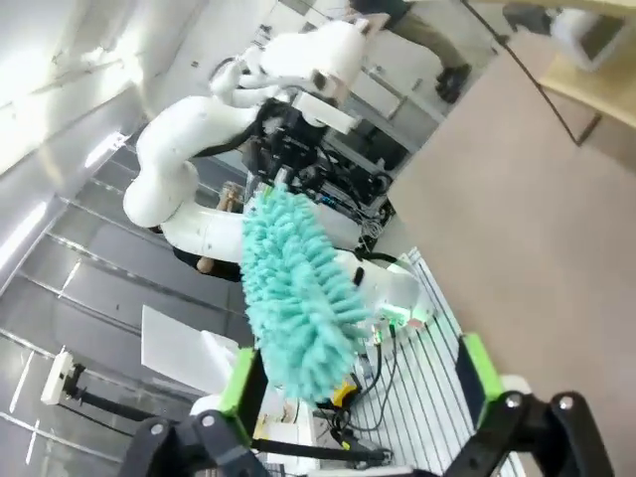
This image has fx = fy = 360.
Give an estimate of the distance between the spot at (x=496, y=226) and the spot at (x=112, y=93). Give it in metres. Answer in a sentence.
That's roughly 3.86 m.
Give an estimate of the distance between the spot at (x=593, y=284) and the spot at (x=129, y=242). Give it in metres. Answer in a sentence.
That's roughly 3.70 m.
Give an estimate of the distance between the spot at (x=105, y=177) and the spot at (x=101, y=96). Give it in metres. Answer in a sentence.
That's roughly 1.03 m.
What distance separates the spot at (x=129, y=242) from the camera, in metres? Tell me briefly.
Maybe 3.35 m.
